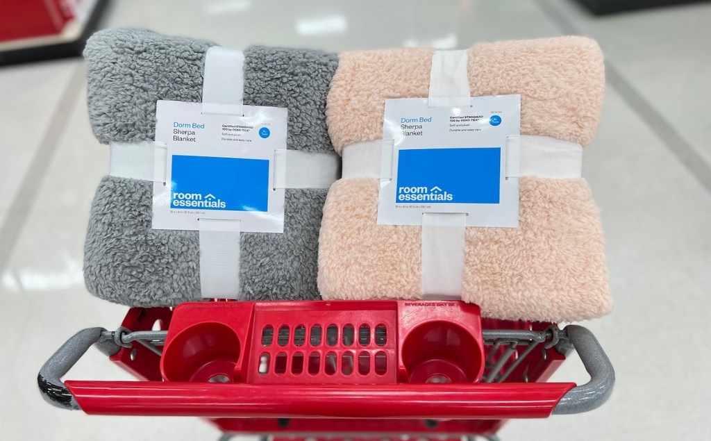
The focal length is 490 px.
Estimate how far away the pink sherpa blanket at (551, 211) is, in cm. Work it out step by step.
Edge pixels: (318, 238), (604, 238)
Real size ≈ 27.6 cm
Apparent size = 604 − 318 = 286 px
Depth = focal length × real size / apparent size = 490 × 27.6 / 286 = 47.3 cm
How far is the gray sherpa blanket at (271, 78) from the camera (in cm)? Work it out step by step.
Edge pixels: (153, 31), (153, 306)
Real size ≈ 29.0 cm
Apparent size = 306 − 31 = 275 px
Depth = focal length × real size / apparent size = 490 × 29.0 / 275 = 51.7 cm
